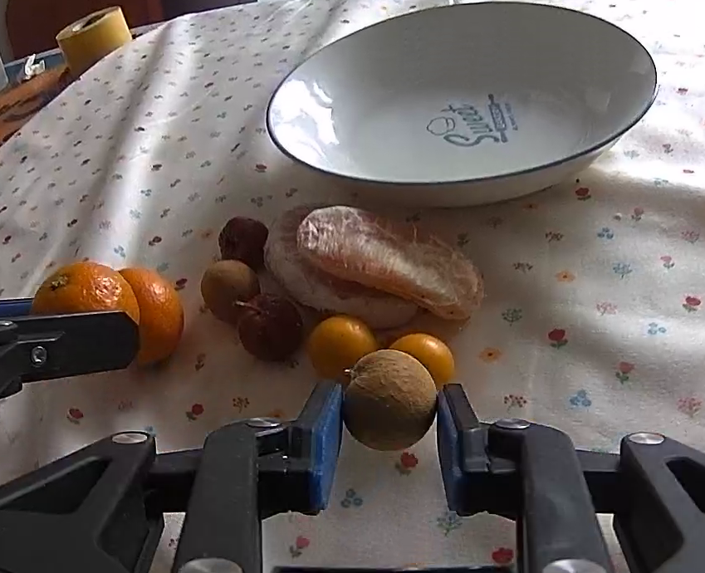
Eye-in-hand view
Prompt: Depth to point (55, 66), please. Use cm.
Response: approximately 67.6 cm

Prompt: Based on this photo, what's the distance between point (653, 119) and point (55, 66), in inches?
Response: approximately 26.8 in

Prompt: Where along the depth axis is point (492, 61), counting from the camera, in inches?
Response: approximately 14.1 in

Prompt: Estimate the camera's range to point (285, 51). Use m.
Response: approximately 0.486 m

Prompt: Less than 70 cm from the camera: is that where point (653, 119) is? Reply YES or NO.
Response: YES

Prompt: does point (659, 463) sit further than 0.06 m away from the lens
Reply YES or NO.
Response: YES

